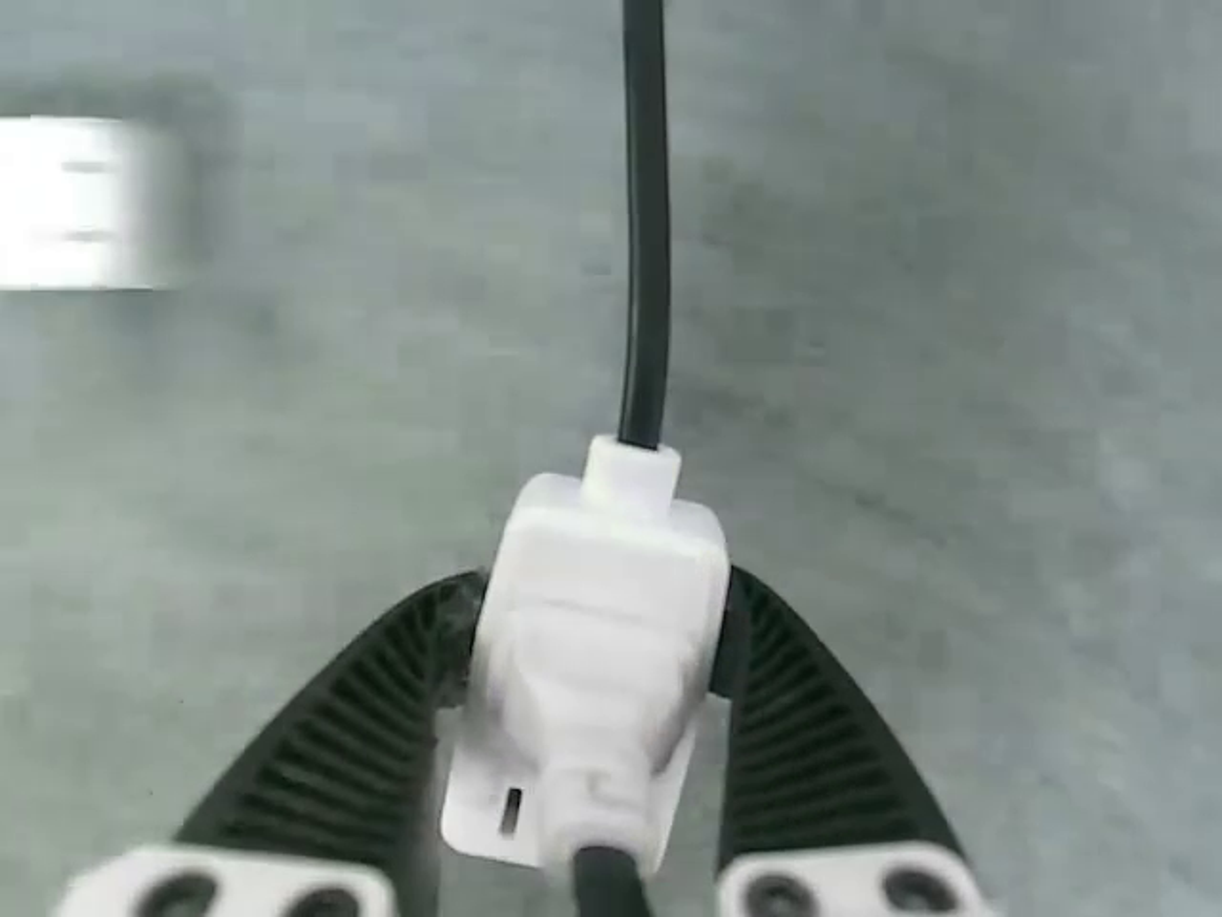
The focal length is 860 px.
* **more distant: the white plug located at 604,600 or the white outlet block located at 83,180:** white outlet block
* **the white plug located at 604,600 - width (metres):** 0.03
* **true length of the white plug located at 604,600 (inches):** 2
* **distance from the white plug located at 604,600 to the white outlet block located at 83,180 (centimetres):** 15
